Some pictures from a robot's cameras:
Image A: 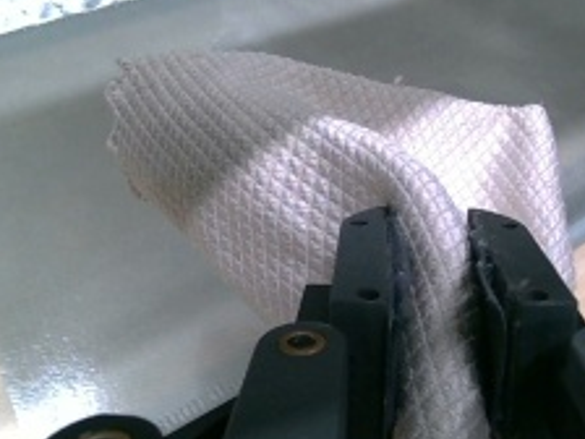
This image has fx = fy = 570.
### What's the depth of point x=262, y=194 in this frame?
approx. 12.3 centimetres

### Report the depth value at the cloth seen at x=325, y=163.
approx. 12.1 centimetres

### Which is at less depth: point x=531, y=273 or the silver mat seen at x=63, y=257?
point x=531, y=273

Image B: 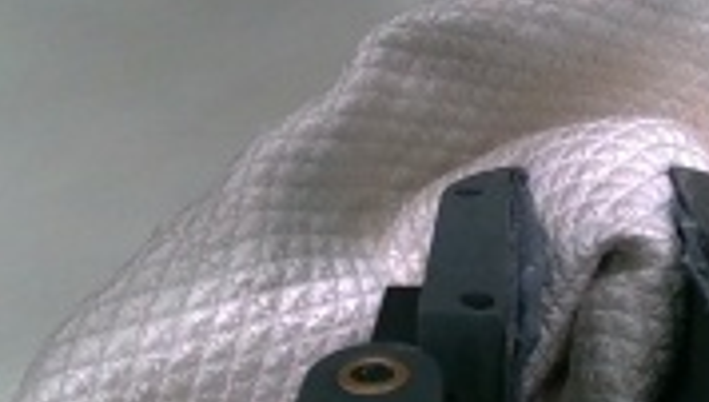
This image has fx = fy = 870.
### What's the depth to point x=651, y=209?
approx. 10.7 centimetres

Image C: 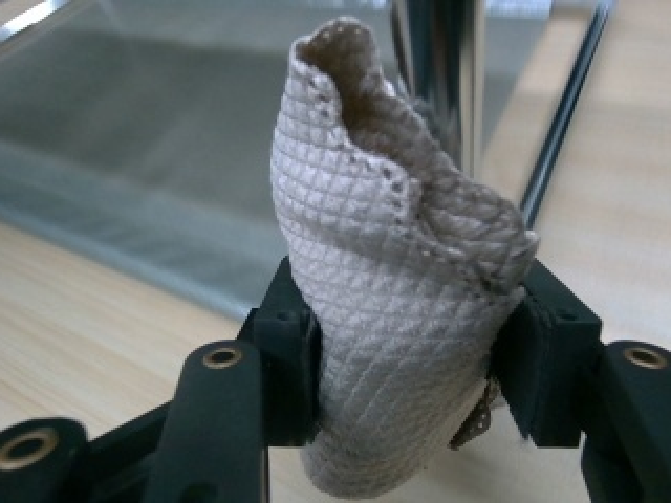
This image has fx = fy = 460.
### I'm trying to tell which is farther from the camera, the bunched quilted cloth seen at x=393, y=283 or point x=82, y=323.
point x=82, y=323

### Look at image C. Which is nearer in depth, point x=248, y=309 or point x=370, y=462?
point x=370, y=462

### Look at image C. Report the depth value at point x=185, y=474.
approx. 4.9 centimetres

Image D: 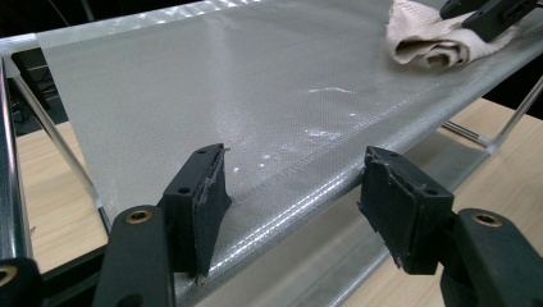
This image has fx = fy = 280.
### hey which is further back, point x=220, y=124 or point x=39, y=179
point x=39, y=179

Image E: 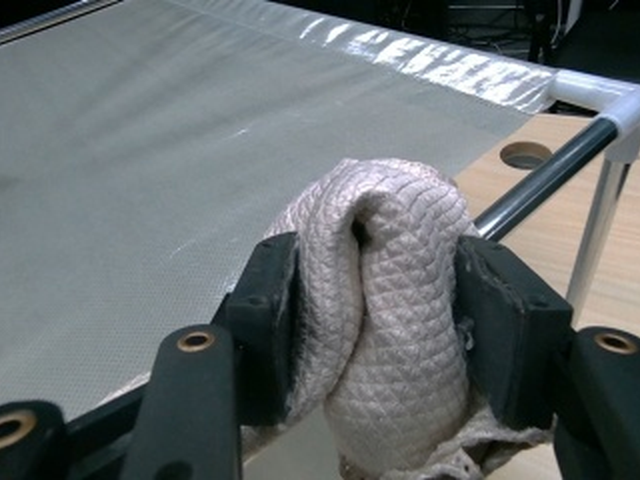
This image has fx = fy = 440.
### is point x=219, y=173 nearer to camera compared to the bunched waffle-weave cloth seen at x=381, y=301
no

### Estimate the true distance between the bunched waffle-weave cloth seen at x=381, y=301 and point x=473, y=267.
approx. 1.9 centimetres

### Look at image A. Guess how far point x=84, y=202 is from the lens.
approx. 24.0 centimetres

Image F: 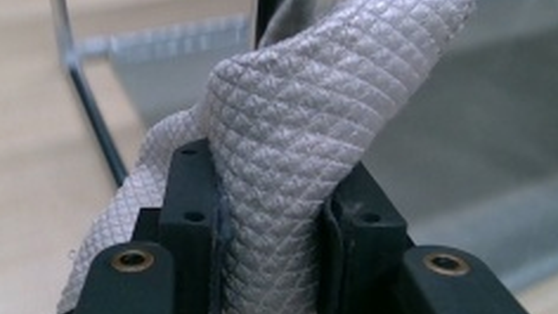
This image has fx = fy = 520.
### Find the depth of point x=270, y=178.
approx. 8.9 centimetres

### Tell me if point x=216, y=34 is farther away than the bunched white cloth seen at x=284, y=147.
yes

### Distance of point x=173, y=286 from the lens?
approx. 6.6 centimetres

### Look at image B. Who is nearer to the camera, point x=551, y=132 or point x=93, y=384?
point x=93, y=384

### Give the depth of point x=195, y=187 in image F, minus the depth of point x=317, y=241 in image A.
-2.6 centimetres

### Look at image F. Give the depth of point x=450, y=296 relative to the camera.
approx. 6.8 centimetres

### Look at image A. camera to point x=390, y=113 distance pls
approx. 14.6 centimetres

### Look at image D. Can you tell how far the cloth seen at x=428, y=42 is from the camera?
approx. 20.7 centimetres

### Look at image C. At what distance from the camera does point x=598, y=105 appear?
approx. 21.7 centimetres

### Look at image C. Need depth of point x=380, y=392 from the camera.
approx. 7.5 centimetres

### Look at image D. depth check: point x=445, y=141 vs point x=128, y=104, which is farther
point x=445, y=141

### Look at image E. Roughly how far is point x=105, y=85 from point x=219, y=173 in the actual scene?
approx. 17.0 centimetres

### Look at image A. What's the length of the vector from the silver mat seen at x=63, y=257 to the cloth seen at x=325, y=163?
approx. 13.9 centimetres

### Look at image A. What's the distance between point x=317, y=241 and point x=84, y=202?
approx. 15.3 centimetres

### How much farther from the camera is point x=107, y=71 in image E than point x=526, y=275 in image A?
27.0 centimetres

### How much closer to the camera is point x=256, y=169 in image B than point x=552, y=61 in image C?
11.8 centimetres

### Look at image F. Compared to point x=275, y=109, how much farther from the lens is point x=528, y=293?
approx. 15.8 centimetres

